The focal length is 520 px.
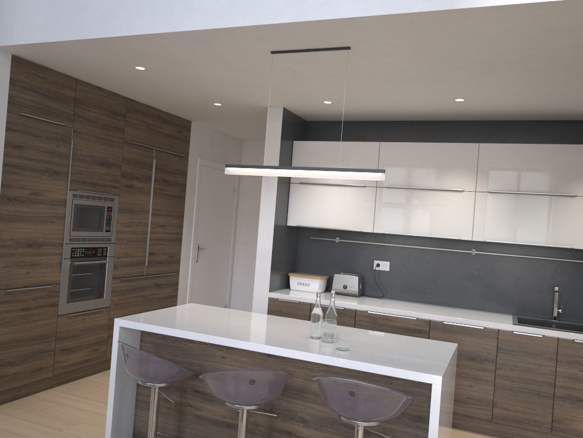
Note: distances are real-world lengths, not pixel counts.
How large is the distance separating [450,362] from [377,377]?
38 centimetres

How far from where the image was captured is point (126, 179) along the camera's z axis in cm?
482

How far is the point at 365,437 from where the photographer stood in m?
2.65

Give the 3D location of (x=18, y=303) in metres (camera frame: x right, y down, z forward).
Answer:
(-2.00, 0.62, 3.84)

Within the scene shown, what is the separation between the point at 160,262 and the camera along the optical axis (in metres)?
5.38

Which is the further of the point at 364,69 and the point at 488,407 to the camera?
the point at 488,407

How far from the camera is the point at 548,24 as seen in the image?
246cm

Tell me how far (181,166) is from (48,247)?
6.15 feet

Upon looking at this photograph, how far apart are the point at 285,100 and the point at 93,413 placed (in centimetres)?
283

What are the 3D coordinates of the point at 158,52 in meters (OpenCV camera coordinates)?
(-0.85, -1.06, 3.37)

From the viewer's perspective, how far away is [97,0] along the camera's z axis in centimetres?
317

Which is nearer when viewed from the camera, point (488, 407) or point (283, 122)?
point (488, 407)

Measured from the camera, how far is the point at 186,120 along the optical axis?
564 centimetres

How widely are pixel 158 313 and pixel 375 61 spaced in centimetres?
205

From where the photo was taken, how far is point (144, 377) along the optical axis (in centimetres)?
271

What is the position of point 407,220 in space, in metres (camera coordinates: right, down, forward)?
(0.99, 0.01, 4.48)

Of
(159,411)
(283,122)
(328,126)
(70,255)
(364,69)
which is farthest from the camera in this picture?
(328,126)

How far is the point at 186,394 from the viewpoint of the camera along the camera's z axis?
10.1ft

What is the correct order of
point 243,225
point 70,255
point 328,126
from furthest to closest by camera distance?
point 243,225 → point 328,126 → point 70,255

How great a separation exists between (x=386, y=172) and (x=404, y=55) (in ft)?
5.29

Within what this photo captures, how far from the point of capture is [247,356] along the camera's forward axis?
2.92 metres

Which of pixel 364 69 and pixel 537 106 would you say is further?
pixel 537 106

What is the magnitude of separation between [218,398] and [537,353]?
98.2 inches
